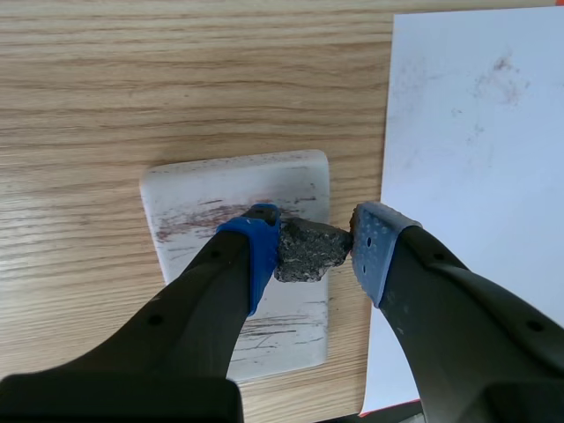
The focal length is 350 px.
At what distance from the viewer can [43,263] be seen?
0.128 meters

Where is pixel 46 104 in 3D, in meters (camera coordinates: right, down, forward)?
(-0.072, -0.034, 0.104)

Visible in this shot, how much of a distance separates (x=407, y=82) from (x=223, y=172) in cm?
7.0

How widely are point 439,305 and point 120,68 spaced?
0.113 m

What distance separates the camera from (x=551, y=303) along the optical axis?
189 mm

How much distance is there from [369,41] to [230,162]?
5.9 cm

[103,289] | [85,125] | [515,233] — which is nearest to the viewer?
[85,125]

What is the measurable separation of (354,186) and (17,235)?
0.405 ft

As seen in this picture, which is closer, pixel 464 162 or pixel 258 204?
pixel 258 204

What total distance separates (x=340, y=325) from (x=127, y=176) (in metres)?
0.117

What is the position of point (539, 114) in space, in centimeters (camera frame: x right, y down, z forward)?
(9.9, -4.0, 13.3)

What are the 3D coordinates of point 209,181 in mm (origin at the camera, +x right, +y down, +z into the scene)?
(-24, -11, 109)

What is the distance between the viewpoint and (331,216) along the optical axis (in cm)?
13.9

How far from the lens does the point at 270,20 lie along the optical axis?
0.103 metres

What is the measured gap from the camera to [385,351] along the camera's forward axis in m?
0.182

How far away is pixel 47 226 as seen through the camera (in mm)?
121

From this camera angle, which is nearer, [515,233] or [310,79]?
[310,79]

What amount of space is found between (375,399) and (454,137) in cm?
15.5

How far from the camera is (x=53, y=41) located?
0.097m

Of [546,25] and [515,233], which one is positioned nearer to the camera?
[546,25]

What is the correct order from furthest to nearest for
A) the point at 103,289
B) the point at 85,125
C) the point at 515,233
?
the point at 515,233, the point at 103,289, the point at 85,125

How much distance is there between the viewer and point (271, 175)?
0.369 feet

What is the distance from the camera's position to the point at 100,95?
10.5cm
